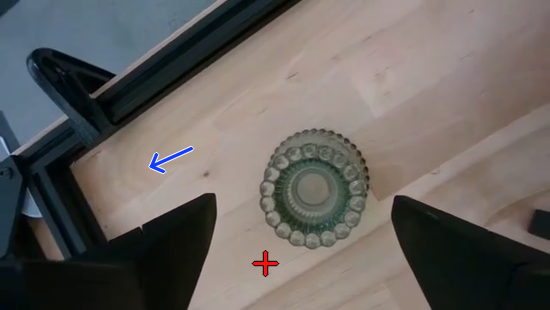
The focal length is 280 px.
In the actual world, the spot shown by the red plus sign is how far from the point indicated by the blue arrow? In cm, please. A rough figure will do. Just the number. 11
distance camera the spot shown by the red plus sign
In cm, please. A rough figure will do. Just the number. 19
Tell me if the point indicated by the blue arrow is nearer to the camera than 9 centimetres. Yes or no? no
